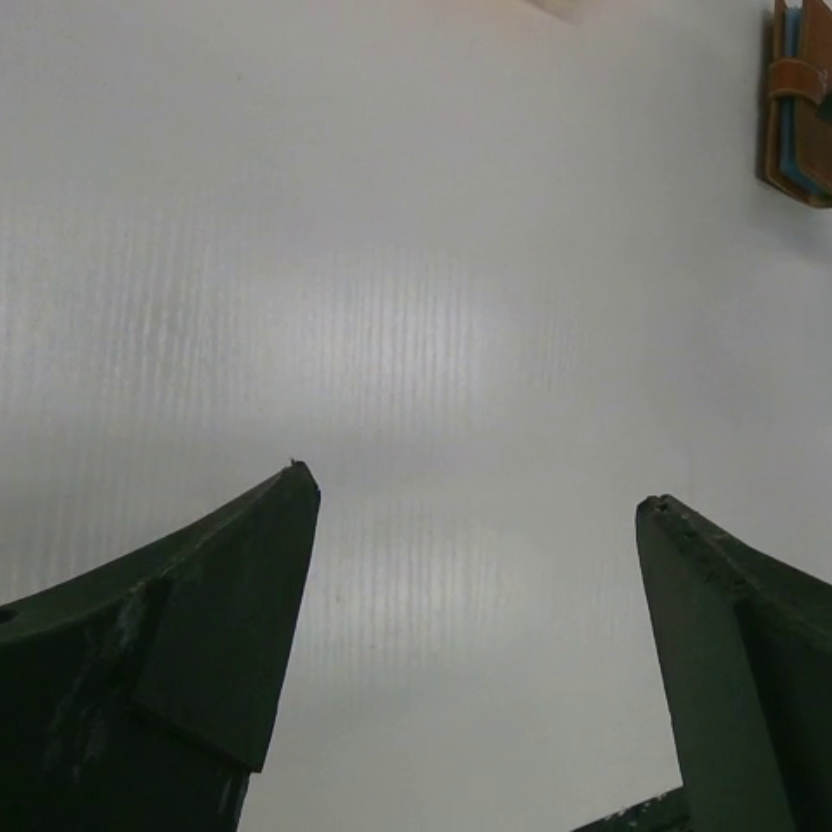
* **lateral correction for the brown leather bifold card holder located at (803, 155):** 18 cm to the right
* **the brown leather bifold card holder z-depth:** 38 cm
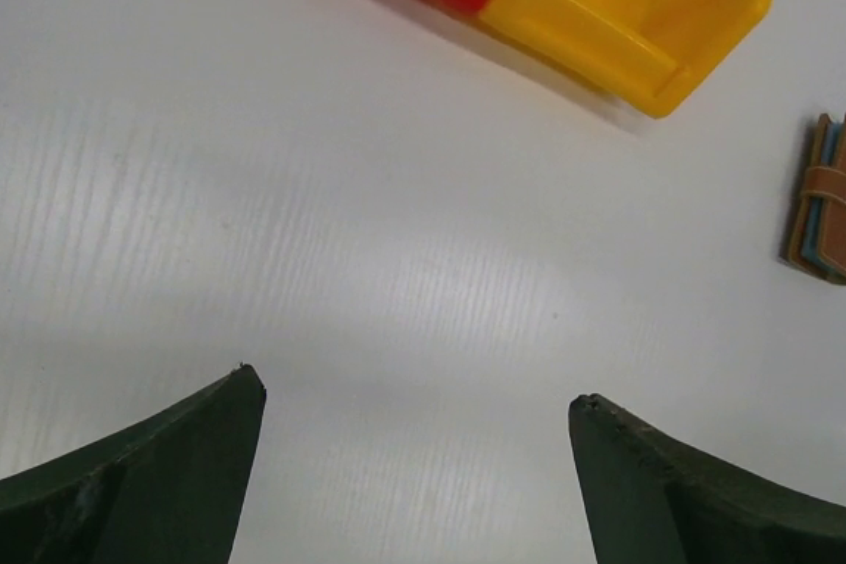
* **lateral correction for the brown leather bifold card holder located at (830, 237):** 27 cm to the right
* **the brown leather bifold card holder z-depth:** 38 cm
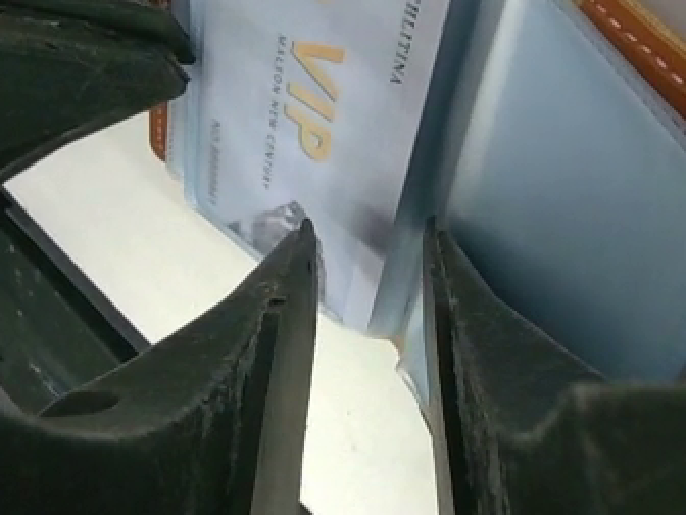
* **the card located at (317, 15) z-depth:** 14 cm
